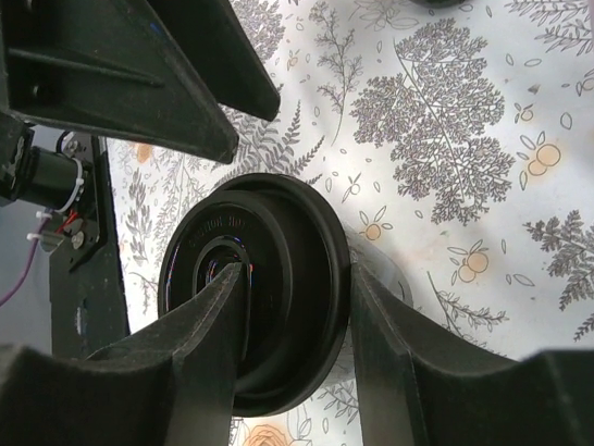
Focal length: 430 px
depth from camera for the point at (197, 1)
(in millimetres) Reply in plain English.
=> From the lens, the point at (197, 1) is about 187 mm away.
i need the depth for the point at (194, 163)
(in millimetres) Reply in plain English.
=> The distance between the lens and the point at (194, 163) is 378 mm.
what depth is the point at (381, 316) at
(in millimetres) Reply in plain English.
=> The range from the camera to the point at (381, 316) is 97 mm.
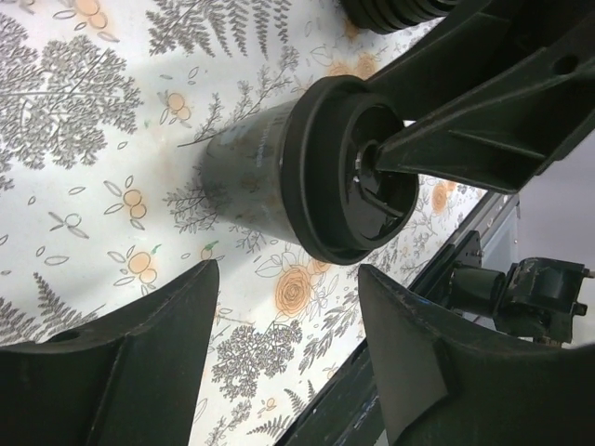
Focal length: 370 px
depth from camera for the point at (575, 140)
(in millimetres) Reply in plain English.
=> From the lens, the point at (575, 140) is about 168 mm away.
i need the depth for the point at (188, 277)
(in millimetres) Reply in plain English.
=> The distance between the lens and the point at (188, 277) is 121 mm.
what depth is the point at (59, 209) at
(in millimetres) Reply in plain English.
=> The range from the camera to the point at (59, 209) is 177 mm.
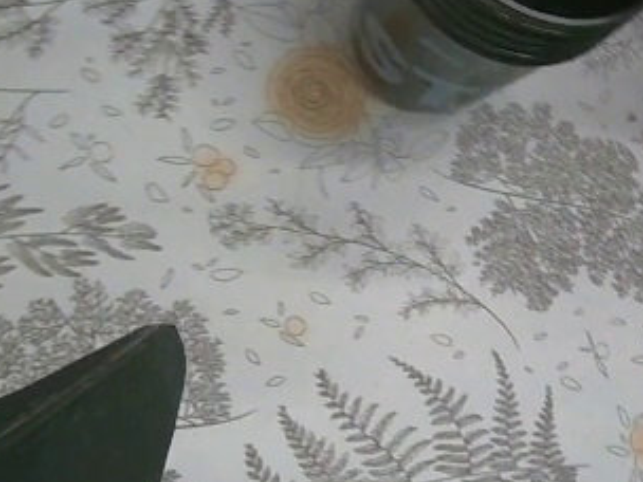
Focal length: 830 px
depth from camera for the point at (81, 214)
(in millimetres) Reply in plain English.
=> From the lens, the point at (81, 214) is about 308 mm away.
i need the depth for the point at (210, 470)
(in millimetres) Reply in plain English.
=> The distance between the lens and the point at (210, 470) is 301 mm.
what depth is the point at (322, 299) at
(in millimetres) Reply in plain English.
=> The range from the camera to the point at (322, 299) is 321 mm.
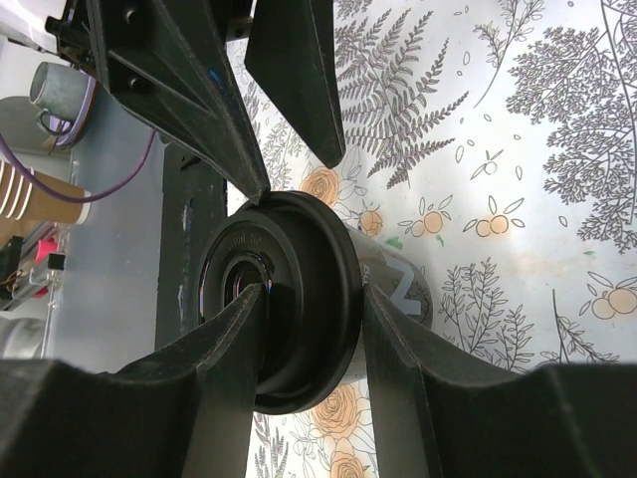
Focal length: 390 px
depth from camera for the point at (107, 79)
(in millimetres) Reply in plain English.
=> From the lens, the point at (107, 79) is about 159 mm away.
i need the depth for the point at (503, 288)
(in millimetres) Reply in plain English.
=> The distance between the lens and the point at (503, 288) is 191 mm.
what depth is the point at (191, 141) at
(in millimetres) Reply in plain English.
=> The range from the camera to the point at (191, 141) is 168 mm.
